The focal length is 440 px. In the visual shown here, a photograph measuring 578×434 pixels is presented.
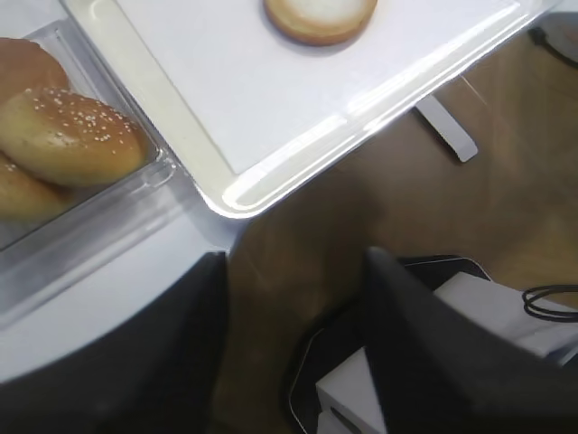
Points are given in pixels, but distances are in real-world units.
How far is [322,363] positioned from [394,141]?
2.127ft

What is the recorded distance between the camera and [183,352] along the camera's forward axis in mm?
79

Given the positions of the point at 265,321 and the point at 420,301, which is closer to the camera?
the point at 420,301

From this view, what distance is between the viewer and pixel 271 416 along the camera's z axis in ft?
3.419

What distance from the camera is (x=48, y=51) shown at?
0.369m

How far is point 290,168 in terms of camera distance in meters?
0.338

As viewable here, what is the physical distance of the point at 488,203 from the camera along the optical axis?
4.030 feet

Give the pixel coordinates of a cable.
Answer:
(552, 299)

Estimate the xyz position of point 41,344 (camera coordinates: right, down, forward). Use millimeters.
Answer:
(-171, 101, 306)

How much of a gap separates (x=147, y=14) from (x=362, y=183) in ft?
3.024

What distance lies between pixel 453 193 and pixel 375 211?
0.746 ft

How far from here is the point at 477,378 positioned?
0.060 meters

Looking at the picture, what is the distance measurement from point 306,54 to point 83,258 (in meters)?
0.239

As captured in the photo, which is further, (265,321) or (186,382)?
(265,321)

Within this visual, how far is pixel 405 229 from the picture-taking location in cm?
120.0

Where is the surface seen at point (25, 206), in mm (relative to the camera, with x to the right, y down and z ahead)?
(-154, 6, 260)

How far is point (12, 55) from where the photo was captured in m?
0.329

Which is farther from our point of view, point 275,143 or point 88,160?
point 275,143
